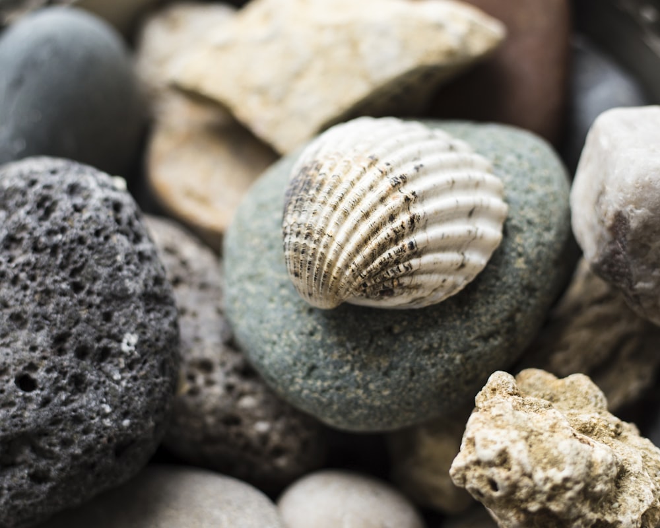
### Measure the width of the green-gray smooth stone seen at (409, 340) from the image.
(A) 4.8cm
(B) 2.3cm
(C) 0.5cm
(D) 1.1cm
(A) 4.8cm

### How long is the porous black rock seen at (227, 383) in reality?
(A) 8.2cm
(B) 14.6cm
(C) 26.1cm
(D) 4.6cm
(D) 4.6cm

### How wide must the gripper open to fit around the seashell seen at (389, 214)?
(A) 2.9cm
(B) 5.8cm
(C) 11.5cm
(A) 2.9cm

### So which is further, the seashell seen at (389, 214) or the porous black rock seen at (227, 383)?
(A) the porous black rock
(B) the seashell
(A) the porous black rock

